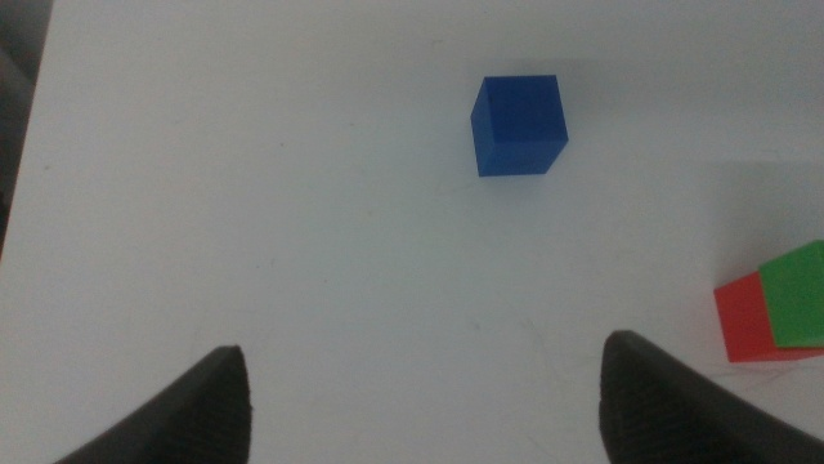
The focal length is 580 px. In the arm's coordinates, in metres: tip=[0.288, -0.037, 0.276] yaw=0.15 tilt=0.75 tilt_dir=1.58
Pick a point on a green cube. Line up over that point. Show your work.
Green cube: at (791, 272)
Going straight down, the gripper lands at: (370, 439)
Offset right in the picture ≈ 0.225 m
Offset up in the picture ≈ 0.078 m
Picture right, in the arm's axes = (cos(yaw), sin(yaw)) = (cos(0.15), sin(0.15)) = (0.989, 0.149)
Picture up, in the arm's axes = (-sin(yaw), cos(yaw)) = (-0.149, 0.989)
Move = offset right * picture right + offset up * picture up = 0.225 * (0.989, 0.149) + 0.078 * (-0.149, 0.989) = (0.211, 0.111) m
Goal = tip + move = (0.288, -0.037) + (0.211, 0.111) = (0.499, 0.074) m
Distance to move = sqrt(0.211^2 + 0.111^2) = 0.238 m
Lined up already (within 0.02 m)? 0.238 >= 0.02, so no
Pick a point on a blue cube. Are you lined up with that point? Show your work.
Blue cube: at (519, 126)
Going straight down, the gripper lands at: (370, 439)
Offset right in the picture ≈ 0.094 m
Offset up in the picture ≈ 0.189 m
Picture right, in the arm's axes = (cos(yaw), sin(yaw)) = (cos(0.15), sin(0.15)) = (0.989, 0.149)
Picture up, in the arm's axes = (-sin(yaw), cos(yaw)) = (-0.149, 0.989)
Move = offset right * picture right + offset up * picture up = 0.094 * (0.989, 0.149) + 0.189 * (-0.149, 0.989) = (0.065, 0.201) m
Goal = tip + move = (0.288, -0.037) + (0.065, 0.201) = (0.353, 0.164) m
Distance to move = sqrt(0.065^2 + 0.201^2) = 0.211 m
Lined up (within 0.02 m)? 0.211 >= 0.02, so no
